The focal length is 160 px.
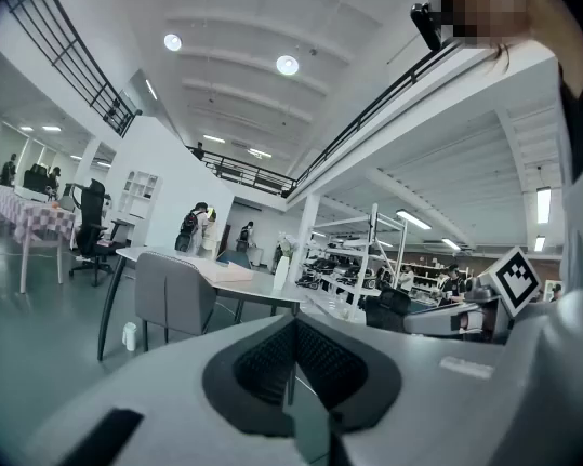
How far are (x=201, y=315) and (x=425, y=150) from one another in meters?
2.837

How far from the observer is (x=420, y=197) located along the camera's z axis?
2724mm

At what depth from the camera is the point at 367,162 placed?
6.769 ft

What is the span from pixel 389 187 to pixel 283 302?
2638 mm

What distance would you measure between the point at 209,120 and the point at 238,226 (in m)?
5.730

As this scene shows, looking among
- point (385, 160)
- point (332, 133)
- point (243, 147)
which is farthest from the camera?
point (243, 147)

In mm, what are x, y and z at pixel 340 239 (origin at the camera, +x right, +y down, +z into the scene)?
(748, 98, 2458)

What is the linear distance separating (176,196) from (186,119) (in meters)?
5.309

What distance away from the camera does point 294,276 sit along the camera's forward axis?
3417 millimetres

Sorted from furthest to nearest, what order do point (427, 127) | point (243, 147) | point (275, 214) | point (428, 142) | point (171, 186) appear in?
point (243, 147) > point (275, 214) > point (171, 186) > point (428, 142) > point (427, 127)

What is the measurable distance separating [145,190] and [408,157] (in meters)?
5.593

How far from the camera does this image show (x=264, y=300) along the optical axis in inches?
31.67

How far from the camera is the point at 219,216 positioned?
4008 mm

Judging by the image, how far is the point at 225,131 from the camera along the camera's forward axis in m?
7.266

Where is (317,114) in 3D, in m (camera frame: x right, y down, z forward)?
(0.941, -4.320, 5.159)

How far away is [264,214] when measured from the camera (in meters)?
6.072

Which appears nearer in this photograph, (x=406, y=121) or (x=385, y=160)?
(x=406, y=121)

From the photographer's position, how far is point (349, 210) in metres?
4.409

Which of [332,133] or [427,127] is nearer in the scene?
[427,127]

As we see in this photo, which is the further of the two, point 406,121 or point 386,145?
point 386,145

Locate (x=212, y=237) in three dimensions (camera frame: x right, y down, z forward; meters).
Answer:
(-1.891, 0.099, 3.694)

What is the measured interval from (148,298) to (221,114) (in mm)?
8224

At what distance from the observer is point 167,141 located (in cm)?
358.0
